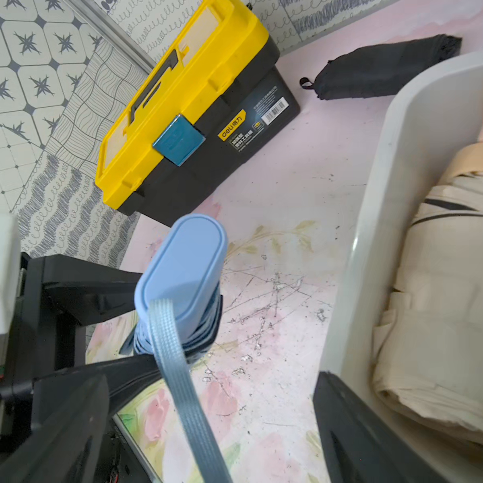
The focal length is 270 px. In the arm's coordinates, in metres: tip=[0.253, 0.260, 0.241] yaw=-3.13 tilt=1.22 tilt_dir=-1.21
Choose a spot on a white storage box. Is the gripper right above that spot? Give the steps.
White storage box: pixel (432, 123)
Where the gripper would land: (388, 422)
Gap right in the picture ~ 0.110 m
Gap up in the picture ~ 0.151 m
Picture right, in the arm's axes = (cos(yaw), sin(yaw)) = (cos(-3.13), sin(-3.13)) = (-1.000, -0.012)
Picture up, in the arm's axes = (-sin(yaw), cos(yaw)) = (0.012, -1.000)
Move = gap right * picture right + gap up * picture up = 0.110 * (-1.000, -0.012) + 0.151 * (0.012, -1.000) = (-0.108, -0.152) m
Target = tip + move = (0.253, 0.260) + (-0.108, -0.152) = (0.145, 0.108) m
Distance to move = sqrt((-0.108)**2 + (-0.152)**2) = 0.186 m
Lined up (within 0.02 m)? 0.186 >= 0.02, so no
